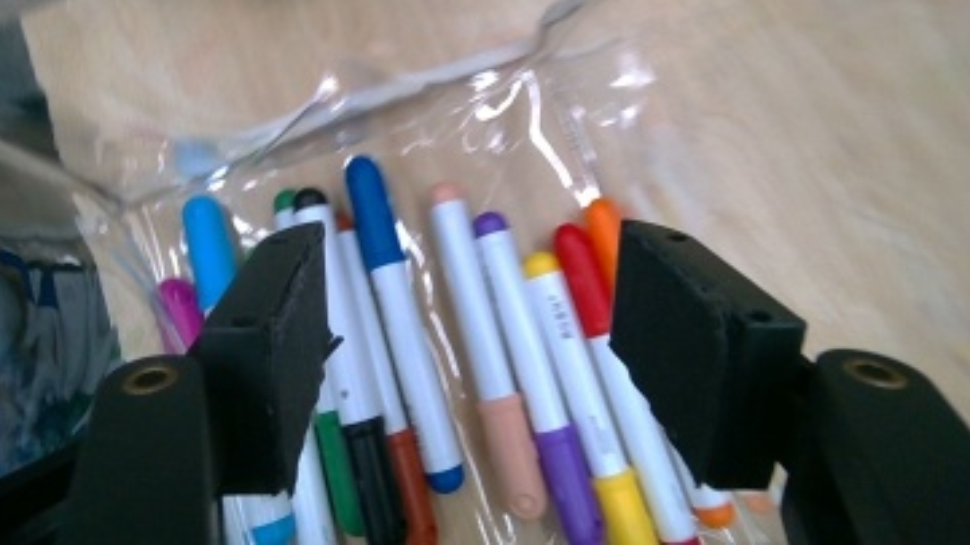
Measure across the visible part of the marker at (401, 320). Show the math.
Real span ≈ 13.6 cm
Edges: (355, 157), (450, 490)
Span in pixels = √((450 - 355)² + (490 - 157)²) = 346 px
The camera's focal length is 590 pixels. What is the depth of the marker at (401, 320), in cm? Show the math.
Depth = focal length · real span / span in pixels = 590 · 13.6 / 346 = 23.2 cm
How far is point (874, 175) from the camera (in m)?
0.270
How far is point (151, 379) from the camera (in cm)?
6.8
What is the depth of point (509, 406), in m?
0.229
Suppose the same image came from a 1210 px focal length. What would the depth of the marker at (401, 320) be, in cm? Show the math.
Depth = focal length · real span / span in pixels = 1210 · 13.6 / 346 = 47.6 cm
